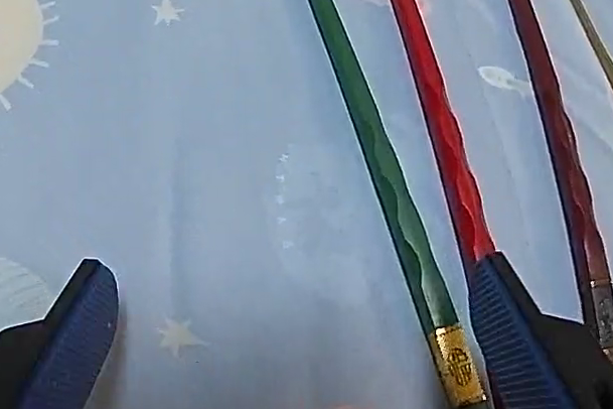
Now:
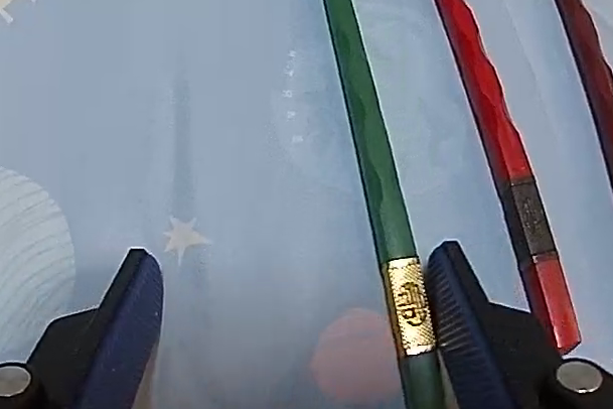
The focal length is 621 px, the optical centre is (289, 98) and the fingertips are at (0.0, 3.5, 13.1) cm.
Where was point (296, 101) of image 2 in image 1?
[287, 206]
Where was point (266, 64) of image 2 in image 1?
[258, 167]
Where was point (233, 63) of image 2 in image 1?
[227, 165]
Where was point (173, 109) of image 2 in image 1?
[169, 209]
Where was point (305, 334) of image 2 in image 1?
out of view
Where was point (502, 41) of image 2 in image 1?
[484, 146]
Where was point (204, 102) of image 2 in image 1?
[200, 203]
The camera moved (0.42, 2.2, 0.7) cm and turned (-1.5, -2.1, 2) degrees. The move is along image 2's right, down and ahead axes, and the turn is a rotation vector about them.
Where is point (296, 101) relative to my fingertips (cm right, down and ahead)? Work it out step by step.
Same point in image 1: (287, 206)
Lens distortion: small
With the camera's turn undone = (287, 206) rotated by (1.5, 2.1, -2) degrees = (313, 189)
Shift in y = 189 - 101 = 88 px
Pixels from centre = 189 - 98 = 91 px
Depth = (focal length · move down - pixels from centre · move ahead) / shift = (621 · 2.2 - 91 · 0.7) / 88 = (1366.2 - 63.7) / 88 = 1302.5 / 88 = 14.8 cm
Right of the camera = (x - centre x) · depth / focal length = (296 - 289) · 14.8 / 621 = 0.2 cm
Down from the camera = (y - centre y) · depth / focal length = (101 - 98) · 14.8 / 621 = 0.1 cm
Offset = (right, down, depth) - fingertips = (0.2, 0.1, 14.8) - (0.0, 3.5, 13.1) = (0.2, -3.4, 1.7) cm
Between the fingers? no
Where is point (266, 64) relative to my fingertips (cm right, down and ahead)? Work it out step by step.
Same point in image 1: (258, 167)
Lens distortion: small
With the camera's turn undone = (258, 167) rotated by (1.5, 2.1, -2) degrees = (283, 151)
Shift in y = 151 - 64 = 87 px
Pixels from centre = 151 - 98 = 53 px
Depth = (focal length · move down - pixels from centre · move ahead) / shift = (621 · 2.2 - 53 · 0.7) / 87 = (1366.2 - 37.1) / 87 = 1329.1 / 87 = 15.3 cm
Right of the camera = (x - centre x) · depth / focal length = (266 - 289) · 15.3 / 621 = -0.6 cm
Down from the camera = (y - centre y) · depth / focal length = (64 - 98) · 15.3 / 621 = -0.8 cm
Offset = (right, down, depth) - fingertips = (-0.6, -0.8, 15.3) - (0.0, 3.5, 13.1) = (-0.6, -4.3, 2.2) cm
Between the fingers? no
